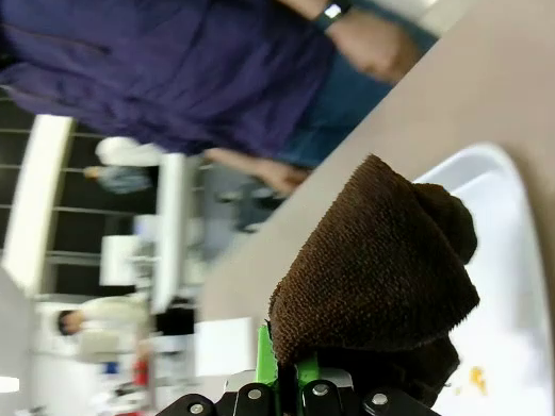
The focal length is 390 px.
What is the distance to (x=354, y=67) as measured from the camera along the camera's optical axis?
0.588m

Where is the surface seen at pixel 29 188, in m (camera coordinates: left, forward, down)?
(3.639, 4.917, -0.334)

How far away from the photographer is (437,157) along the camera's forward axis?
1.105ft

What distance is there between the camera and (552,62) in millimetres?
220

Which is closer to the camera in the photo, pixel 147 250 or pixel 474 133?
pixel 474 133

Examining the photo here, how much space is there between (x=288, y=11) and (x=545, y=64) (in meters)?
0.401

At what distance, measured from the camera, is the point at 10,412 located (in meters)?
3.422

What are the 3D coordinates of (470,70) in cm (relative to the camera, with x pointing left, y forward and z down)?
(-16.9, 30.1, -12.3)

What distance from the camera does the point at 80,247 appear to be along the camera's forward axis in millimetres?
5433

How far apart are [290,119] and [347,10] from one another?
201 millimetres

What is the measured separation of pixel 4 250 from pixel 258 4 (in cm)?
564.7

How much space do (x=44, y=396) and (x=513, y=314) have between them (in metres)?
6.166

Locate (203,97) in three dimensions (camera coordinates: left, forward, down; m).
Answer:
(0.113, 0.582, -0.173)

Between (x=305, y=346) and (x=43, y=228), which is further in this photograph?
(x=43, y=228)

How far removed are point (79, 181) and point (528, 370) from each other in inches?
246.88

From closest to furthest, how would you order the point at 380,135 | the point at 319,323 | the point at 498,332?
the point at 319,323 → the point at 498,332 → the point at 380,135

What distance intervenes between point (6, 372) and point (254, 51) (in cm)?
489.0

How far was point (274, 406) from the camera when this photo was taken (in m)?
0.095

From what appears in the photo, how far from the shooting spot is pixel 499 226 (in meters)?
0.264

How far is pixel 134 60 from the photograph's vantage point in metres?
0.526

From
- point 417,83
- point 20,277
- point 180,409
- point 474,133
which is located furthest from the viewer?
point 20,277

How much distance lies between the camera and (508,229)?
0.836 ft

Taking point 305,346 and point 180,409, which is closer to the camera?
point 180,409
